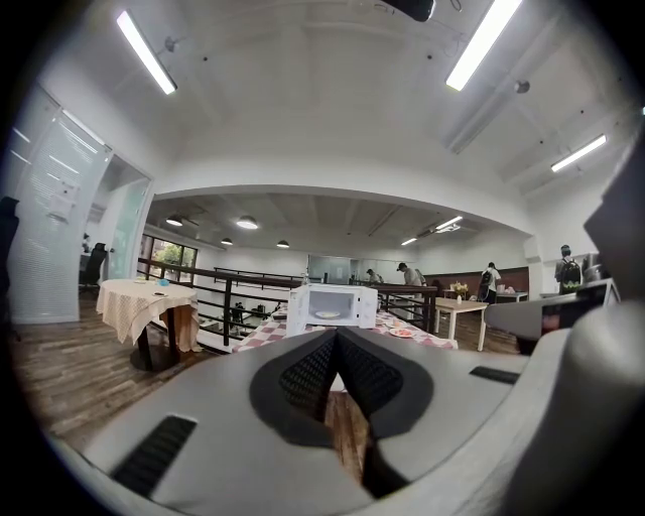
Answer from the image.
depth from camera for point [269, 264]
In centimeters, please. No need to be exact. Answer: 496cm
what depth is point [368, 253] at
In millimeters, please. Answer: 5196mm
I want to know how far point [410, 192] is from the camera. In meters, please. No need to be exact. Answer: 1.79m
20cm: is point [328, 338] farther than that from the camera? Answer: nope
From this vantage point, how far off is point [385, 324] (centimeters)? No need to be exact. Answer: 96cm
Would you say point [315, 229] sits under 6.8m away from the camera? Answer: yep
